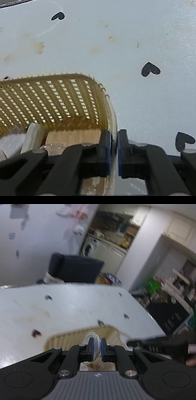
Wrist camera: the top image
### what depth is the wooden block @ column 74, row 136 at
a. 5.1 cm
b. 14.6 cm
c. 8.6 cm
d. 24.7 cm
d. 24.7 cm

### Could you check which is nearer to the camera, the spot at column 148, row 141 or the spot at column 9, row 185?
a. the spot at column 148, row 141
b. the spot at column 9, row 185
b. the spot at column 9, row 185

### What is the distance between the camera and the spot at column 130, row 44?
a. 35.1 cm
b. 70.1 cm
a. 35.1 cm

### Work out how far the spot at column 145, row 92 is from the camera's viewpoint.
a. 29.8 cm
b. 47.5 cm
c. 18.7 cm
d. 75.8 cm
a. 29.8 cm

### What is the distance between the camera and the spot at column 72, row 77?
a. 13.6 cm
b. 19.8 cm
b. 19.8 cm

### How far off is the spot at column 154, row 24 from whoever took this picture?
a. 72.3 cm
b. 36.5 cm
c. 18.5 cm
b. 36.5 cm

